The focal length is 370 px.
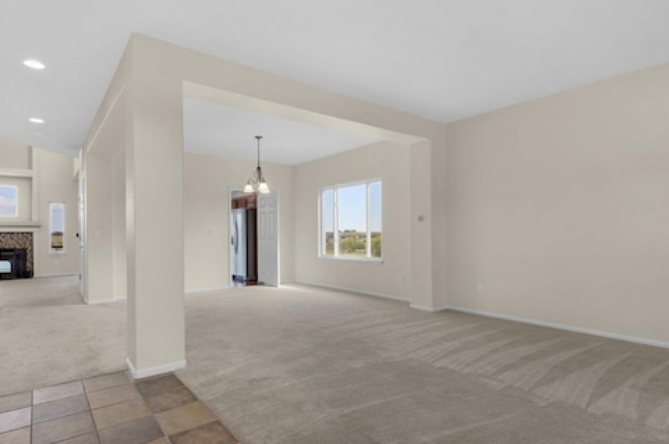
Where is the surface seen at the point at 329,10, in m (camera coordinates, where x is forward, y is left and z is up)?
(2.77, 0.05, 1.52)

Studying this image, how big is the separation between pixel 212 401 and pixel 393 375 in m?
1.40

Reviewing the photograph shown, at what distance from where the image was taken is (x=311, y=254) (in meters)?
8.17

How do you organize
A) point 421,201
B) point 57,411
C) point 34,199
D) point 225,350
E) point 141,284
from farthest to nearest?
point 34,199
point 421,201
point 225,350
point 141,284
point 57,411

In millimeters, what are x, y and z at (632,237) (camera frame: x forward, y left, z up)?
(4059, -3025, -173)

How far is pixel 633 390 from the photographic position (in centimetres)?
277

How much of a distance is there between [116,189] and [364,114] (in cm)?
439

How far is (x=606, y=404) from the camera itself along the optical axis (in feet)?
8.31

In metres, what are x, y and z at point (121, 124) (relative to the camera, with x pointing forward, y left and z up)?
(4.26, 2.51, 1.14)

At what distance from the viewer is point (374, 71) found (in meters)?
3.83

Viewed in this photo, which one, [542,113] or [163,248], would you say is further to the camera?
[542,113]

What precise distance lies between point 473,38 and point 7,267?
1139 centimetres

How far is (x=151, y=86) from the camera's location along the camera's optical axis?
2.90 metres

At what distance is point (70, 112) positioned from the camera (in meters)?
4.62

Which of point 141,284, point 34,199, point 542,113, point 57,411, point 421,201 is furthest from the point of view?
point 34,199

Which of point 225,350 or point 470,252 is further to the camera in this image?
point 470,252

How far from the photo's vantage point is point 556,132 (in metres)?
4.62

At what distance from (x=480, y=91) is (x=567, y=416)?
11.4 ft

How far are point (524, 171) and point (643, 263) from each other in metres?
1.57

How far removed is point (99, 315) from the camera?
4851mm

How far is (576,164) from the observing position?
447 centimetres

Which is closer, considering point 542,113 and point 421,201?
point 542,113

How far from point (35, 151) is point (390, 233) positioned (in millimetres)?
9531
